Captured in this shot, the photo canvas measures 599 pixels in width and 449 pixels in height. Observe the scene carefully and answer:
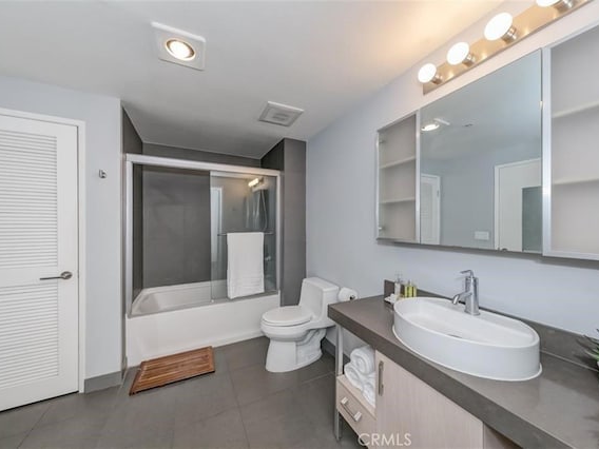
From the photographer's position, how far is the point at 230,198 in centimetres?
262

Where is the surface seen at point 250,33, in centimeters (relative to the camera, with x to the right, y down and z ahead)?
(-26, -99, 118)

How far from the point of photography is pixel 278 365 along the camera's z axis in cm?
193

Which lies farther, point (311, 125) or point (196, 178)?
point (196, 178)

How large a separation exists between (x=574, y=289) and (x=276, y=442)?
62.3 inches

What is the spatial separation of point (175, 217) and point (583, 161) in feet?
11.0

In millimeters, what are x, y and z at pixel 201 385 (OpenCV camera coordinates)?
(-754, 1240, 1741)

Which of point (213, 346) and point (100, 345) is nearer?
point (100, 345)

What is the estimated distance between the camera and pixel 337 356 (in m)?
1.39

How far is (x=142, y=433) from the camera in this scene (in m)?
1.32

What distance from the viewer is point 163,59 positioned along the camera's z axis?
4.40ft

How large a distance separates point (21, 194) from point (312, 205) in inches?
90.7

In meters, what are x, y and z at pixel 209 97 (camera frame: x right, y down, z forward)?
(-0.71, -0.99, 1.77)

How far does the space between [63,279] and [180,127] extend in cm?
165

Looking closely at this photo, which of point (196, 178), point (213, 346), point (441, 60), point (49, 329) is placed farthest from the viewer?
point (196, 178)

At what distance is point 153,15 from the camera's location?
1073 millimetres

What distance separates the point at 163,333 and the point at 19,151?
69.2 inches

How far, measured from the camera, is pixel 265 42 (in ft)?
4.09

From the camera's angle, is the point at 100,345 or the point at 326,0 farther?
the point at 100,345

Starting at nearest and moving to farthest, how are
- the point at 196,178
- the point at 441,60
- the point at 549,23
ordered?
the point at 549,23
the point at 441,60
the point at 196,178

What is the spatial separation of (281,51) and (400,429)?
6.36 feet

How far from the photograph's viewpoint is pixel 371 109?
5.84 feet

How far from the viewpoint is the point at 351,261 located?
6.55ft
